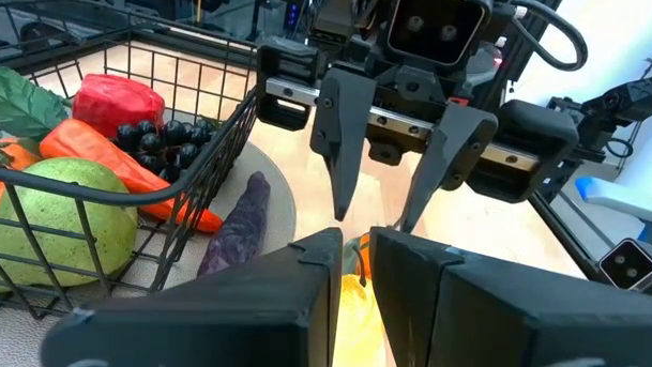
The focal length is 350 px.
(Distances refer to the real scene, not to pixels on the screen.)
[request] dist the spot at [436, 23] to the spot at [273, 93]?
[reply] 106 mm
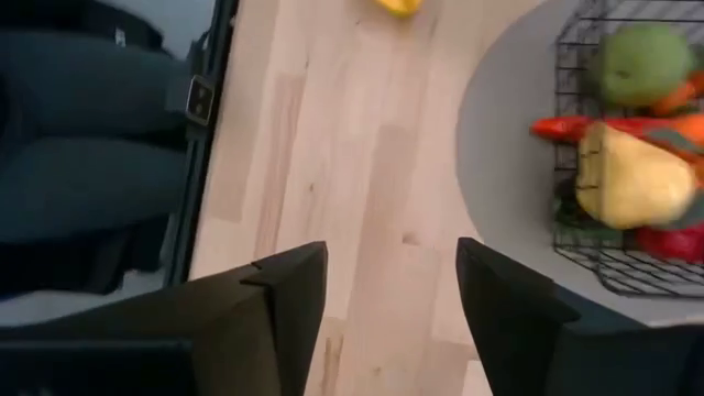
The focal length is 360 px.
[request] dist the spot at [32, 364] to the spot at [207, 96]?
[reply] 400 mm
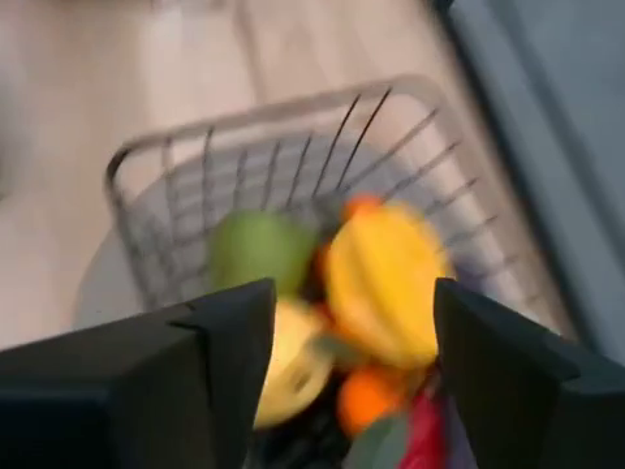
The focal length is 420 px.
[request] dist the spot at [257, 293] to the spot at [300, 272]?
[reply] 189 mm
